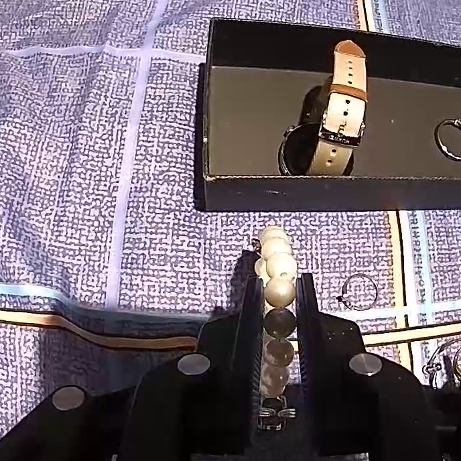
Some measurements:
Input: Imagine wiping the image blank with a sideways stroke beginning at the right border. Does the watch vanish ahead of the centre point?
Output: yes
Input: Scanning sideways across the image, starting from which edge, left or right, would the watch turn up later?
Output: left
